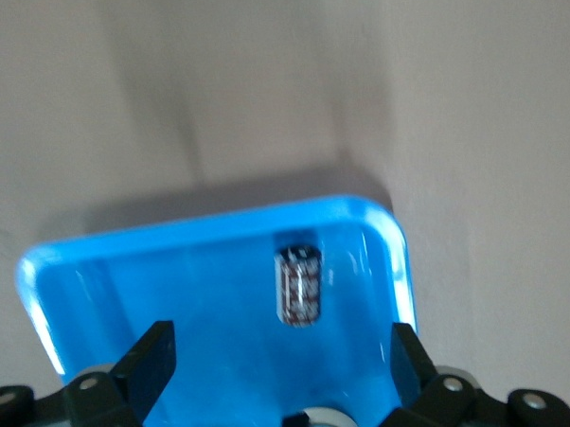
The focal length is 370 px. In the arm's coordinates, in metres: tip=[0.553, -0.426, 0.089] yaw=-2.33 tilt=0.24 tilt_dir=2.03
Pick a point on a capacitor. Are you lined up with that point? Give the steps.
Capacitor: at (298, 283)
Where the gripper would land: (298, 271)
Error right in the image ≈ 0.000 m
Error up in the image ≈ -0.008 m
Image right, in the arm's axes = (cos(yaw), sin(yaw)) = (cos(-2.33), sin(-2.33)) = (-0.688, -0.725)
Image up, in the arm's axes = (-sin(yaw), cos(yaw)) = (0.725, -0.688)
Move = error right × image right + error up × image up = 0.000 × (-0.688, -0.725) + (-0.008) × (0.725, -0.688) = (-0.006, 0.006) m
New position = tip + move = (0.553, -0.426) + (-0.006, 0.006) = (0.547, -0.420) m
Distance to move = √((-0.006)² + 0.006²) = 0.008 m
Lined up (within 0.02 m)? 0.008 < 0.02, so yes
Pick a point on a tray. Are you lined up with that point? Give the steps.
Tray: at (142, 285)
Where the gripper would land: (298, 271)
Error right in the image ≈ -0.121 m
Error up in the image ≈ -0.031 m
Image right, in the arm's axes = (cos(yaw), sin(yaw)) = (cos(-2.33), sin(-2.33)) = (-0.688, -0.725)
Image up, in the arm's axes = (-sin(yaw), cos(yaw)) = (0.725, -0.688)
Move = error right × image right + error up × image up = -0.121 × (-0.688, -0.725) + (-0.031) × (0.725, -0.688) = (0.061, 0.109) m
New position = tip + move = (0.553, -0.426) + (0.061, 0.109) = (0.614, -0.317) m
Distance to move = √(0.061² + 0.109²) = 0.125 m
Lined up (within 0.02 m)? 0.125 ≥ 0.02, so no
